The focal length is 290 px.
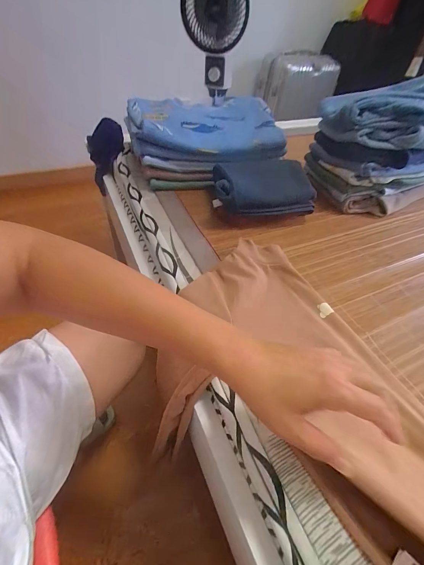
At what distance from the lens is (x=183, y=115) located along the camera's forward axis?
2.145 ft

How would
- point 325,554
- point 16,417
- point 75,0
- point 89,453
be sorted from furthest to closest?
point 75,0 → point 89,453 → point 16,417 → point 325,554

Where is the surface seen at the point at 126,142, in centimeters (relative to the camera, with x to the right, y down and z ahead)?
(-23.7, -38.7, 78.7)

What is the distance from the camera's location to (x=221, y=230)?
23.16 inches

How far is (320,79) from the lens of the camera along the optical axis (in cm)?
135.3

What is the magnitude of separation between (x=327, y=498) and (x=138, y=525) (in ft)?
1.656

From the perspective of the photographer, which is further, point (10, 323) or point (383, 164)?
point (10, 323)

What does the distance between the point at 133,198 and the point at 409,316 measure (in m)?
0.584

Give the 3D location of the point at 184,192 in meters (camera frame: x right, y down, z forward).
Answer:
(-0.065, -0.213, 0.674)

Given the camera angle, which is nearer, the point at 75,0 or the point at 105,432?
the point at 105,432

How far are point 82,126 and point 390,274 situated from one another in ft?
3.381

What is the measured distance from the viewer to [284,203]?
595mm

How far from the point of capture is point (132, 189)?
65.7 cm

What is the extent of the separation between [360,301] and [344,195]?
0.978 ft

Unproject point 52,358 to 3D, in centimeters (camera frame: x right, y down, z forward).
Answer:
(-24.1, 11.4, 43.0)

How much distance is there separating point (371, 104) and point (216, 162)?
0.319 m

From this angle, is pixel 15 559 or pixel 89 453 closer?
pixel 15 559

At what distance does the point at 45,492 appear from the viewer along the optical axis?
40.9cm

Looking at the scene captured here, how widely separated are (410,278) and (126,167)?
2.213 ft

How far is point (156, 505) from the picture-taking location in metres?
0.628

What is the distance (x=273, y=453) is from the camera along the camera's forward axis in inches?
12.88

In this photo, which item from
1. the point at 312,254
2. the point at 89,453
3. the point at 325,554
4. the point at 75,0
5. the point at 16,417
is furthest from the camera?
the point at 75,0

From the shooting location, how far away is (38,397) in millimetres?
407
